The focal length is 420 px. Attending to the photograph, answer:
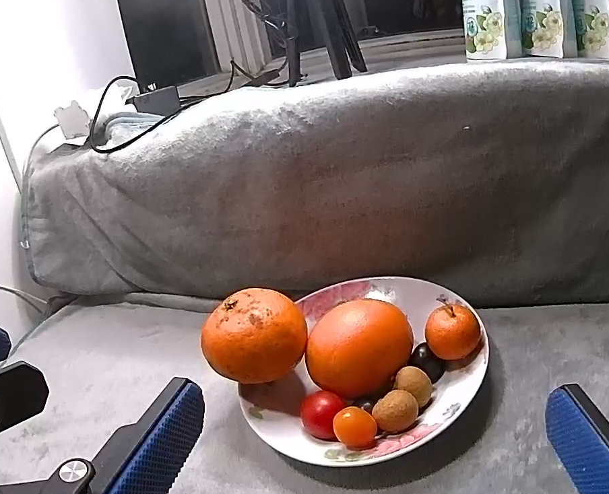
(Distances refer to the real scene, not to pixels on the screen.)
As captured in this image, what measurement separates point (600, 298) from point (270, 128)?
302mm

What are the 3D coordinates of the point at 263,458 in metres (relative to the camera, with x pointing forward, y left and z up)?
(0.257, 0.033, -0.143)

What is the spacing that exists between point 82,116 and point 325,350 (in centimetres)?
39.4

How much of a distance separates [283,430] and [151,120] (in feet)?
1.07

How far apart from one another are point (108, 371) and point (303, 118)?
31.5 cm

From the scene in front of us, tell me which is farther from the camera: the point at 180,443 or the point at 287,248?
the point at 287,248

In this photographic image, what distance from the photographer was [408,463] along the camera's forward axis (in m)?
0.22

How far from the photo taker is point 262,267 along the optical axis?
1.239 ft

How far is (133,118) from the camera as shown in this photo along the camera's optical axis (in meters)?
0.41

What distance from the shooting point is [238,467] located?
0.838ft

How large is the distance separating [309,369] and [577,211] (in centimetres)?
22.5

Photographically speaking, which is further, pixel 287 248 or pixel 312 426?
pixel 287 248

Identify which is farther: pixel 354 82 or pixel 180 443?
pixel 354 82

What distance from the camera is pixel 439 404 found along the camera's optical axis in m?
0.23

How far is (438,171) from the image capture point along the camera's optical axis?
0.28 meters

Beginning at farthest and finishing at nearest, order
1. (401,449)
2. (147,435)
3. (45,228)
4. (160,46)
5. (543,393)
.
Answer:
(160,46), (45,228), (543,393), (401,449), (147,435)

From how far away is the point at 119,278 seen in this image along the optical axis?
497 millimetres

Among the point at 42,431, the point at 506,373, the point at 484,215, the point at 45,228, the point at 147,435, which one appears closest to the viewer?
the point at 147,435

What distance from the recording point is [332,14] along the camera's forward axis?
14.15 inches

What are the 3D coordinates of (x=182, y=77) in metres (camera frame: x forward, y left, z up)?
(1.003, 0.335, 0.444)

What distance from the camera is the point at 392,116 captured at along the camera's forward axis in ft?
0.91

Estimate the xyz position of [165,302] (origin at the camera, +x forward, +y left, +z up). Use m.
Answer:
(0.471, 0.167, -0.063)

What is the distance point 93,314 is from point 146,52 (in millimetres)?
653
